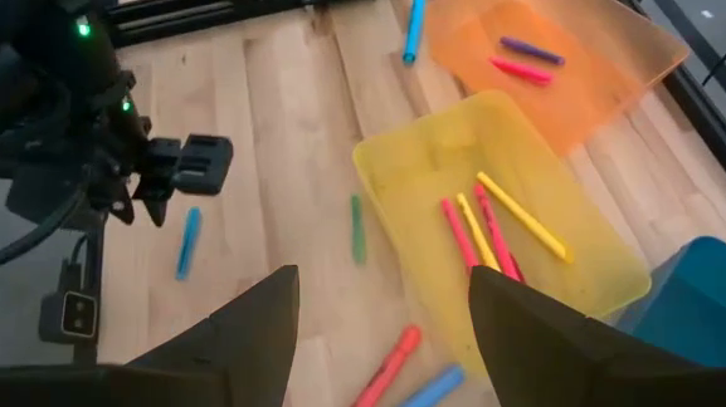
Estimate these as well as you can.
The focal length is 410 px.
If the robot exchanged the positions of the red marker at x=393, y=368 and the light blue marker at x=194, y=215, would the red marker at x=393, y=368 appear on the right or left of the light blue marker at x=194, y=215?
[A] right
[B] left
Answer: B
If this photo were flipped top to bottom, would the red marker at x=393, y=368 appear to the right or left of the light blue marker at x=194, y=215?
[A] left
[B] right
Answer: B
